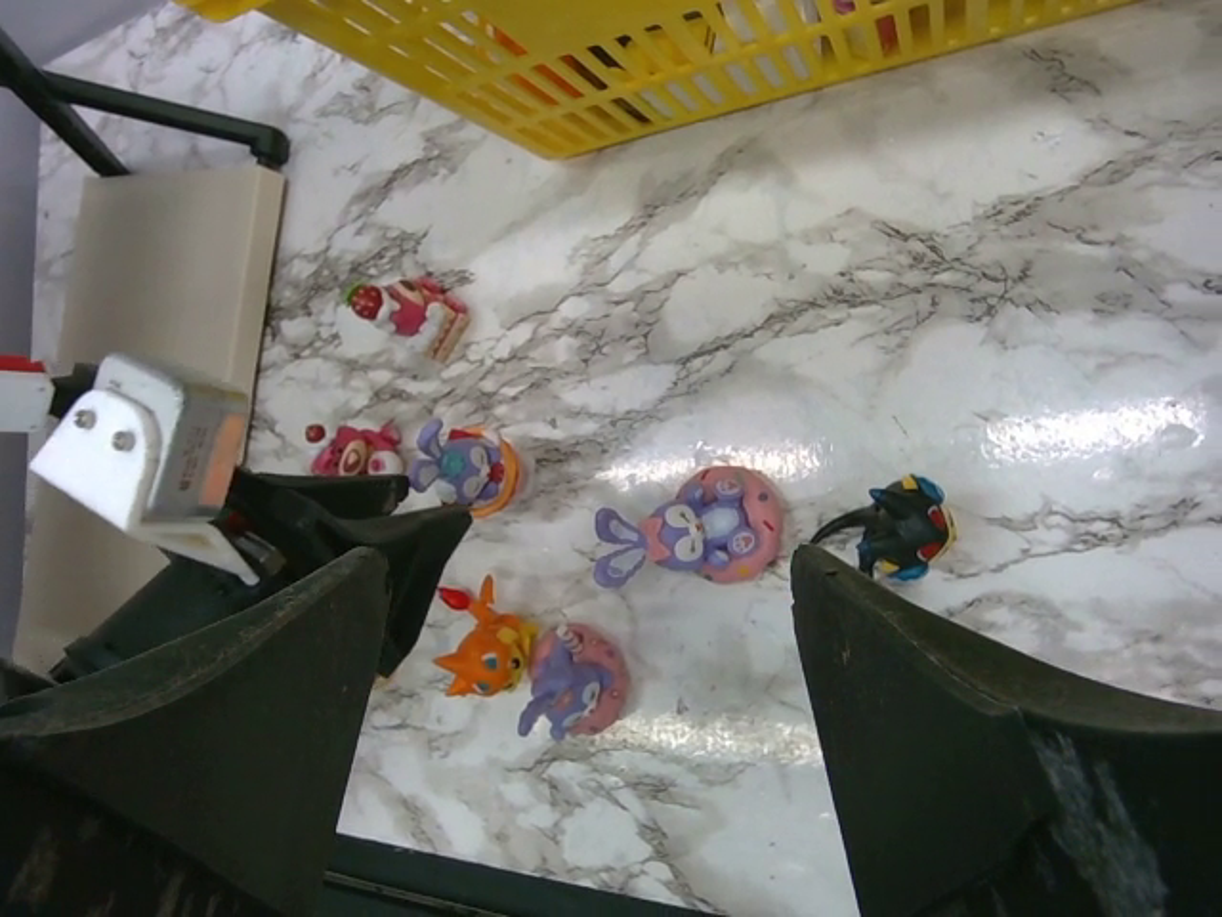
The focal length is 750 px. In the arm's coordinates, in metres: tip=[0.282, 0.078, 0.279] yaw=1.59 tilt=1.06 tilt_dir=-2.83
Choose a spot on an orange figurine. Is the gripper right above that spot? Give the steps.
Orange figurine: at (489, 660)
Going straight down, the gripper lands at: (840, 553)
Error right in the image ≈ -0.179 m
Error up in the image ≈ -0.056 m
Image right, in the arm's axes = (cos(yaw), sin(yaw)) = (cos(1.59), sin(1.59)) = (-0.019, 1.000)
Image up, in the arm's axes = (-sin(yaw), cos(yaw)) = (-1.000, -0.019)
Move = error right × image right + error up × image up = -0.179 × (-0.019, 1.000) + (-0.056) × (-1.000, -0.019) = (0.059, -0.178) m
New position = tip + move = (0.282, 0.078) + (0.059, -0.178) = (0.341, -0.100) m
Length of the move = √(0.059² + (-0.178)²) = 0.188 m
Lined up (within 0.02 m)? 0.188 ≥ 0.02, so no
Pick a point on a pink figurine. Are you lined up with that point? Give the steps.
Pink figurine: at (413, 310)
Going straight down, the gripper lands at: (840, 553)
Error right in the image ≈ -0.243 m
Error up in the image ≈ 0.154 m
Image right, in the arm's axes = (cos(yaw), sin(yaw)) = (cos(1.59), sin(1.59)) = (-0.019, 1.000)
Image up, in the arm's axes = (-sin(yaw), cos(yaw)) = (-1.000, -0.019)
Move = error right × image right + error up × image up = -0.243 × (-0.019, 1.000) + 0.154 × (-1.000, -0.019) = (-0.149, -0.246) m
New position = tip + move = (0.282, 0.078) + (-0.149, -0.246) = (0.133, -0.168) m
Length of the move = √((-0.149)² + (-0.246)²) = 0.288 m
Lined up (within 0.02 m)? 0.288 ≥ 0.02, so no
